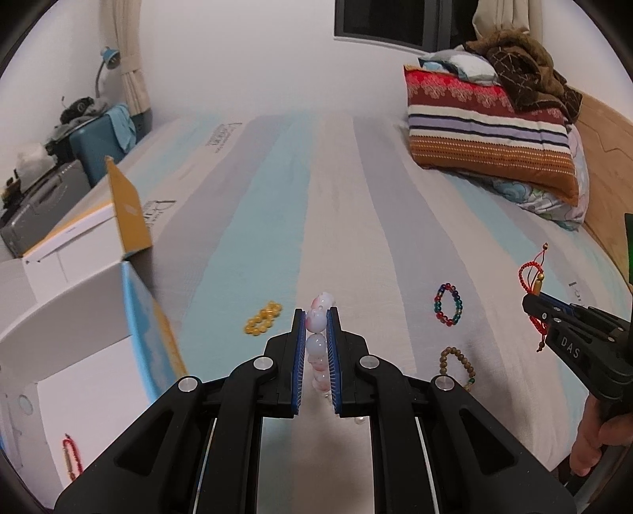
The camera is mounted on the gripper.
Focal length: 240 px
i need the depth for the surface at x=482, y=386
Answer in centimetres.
23.0 cm
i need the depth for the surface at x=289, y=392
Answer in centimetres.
6.6 cm
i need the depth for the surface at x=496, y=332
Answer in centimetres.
28.4 cm
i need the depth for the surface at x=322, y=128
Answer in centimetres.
86.8 cm
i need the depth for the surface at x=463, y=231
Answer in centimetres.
47.1 cm
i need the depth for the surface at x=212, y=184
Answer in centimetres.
58.0 cm
